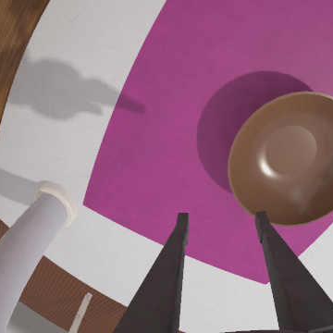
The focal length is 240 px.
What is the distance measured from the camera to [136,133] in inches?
13.25

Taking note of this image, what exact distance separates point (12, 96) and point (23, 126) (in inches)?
2.25

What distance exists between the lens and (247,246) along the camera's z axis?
1.286 ft

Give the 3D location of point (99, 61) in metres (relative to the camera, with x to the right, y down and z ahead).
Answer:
(-0.096, -0.142, 0.300)

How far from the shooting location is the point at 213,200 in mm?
361

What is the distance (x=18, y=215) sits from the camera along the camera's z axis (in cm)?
48.8

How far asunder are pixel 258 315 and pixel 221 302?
0.415 feet

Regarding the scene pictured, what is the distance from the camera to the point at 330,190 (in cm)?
28.2

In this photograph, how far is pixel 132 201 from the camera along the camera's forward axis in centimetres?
39.2

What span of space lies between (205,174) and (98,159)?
167 mm

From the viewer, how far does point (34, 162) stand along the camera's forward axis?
40.3 centimetres

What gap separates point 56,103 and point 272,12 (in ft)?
1.081

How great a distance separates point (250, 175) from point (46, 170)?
0.350 metres

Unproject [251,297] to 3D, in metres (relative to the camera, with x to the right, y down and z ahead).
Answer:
(0.185, 0.301, 0.463)

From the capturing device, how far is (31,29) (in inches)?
15.41

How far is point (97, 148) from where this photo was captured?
36.1cm

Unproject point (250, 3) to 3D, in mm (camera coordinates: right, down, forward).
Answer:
(93, -199, 228)
